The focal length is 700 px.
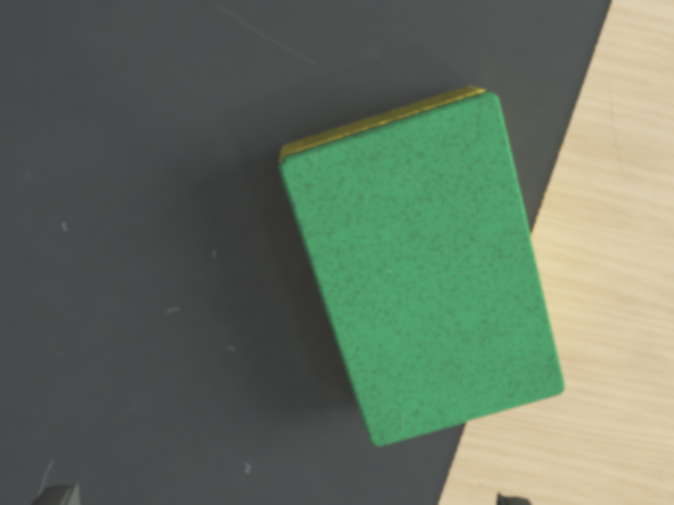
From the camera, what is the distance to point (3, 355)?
0.777 feet

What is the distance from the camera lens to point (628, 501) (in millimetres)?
269

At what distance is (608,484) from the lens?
0.27 m

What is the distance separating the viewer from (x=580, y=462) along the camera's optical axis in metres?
0.26

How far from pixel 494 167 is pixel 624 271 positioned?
0.238ft

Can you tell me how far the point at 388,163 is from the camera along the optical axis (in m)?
0.20

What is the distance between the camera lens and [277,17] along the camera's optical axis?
0.689ft

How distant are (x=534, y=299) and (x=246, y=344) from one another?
0.10 meters

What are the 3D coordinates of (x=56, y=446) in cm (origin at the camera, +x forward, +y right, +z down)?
(24.9, -10.1, 7.0)

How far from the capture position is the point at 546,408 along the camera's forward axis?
25.5 cm

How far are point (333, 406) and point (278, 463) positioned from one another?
0.100ft

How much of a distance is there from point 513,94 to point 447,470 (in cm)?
13.6

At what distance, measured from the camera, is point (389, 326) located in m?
0.21

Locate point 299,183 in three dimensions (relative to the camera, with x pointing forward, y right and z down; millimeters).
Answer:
(198, -10, -20)

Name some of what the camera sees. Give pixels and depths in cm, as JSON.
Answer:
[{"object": "sponge", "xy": [426, 264], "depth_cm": 20.7}]
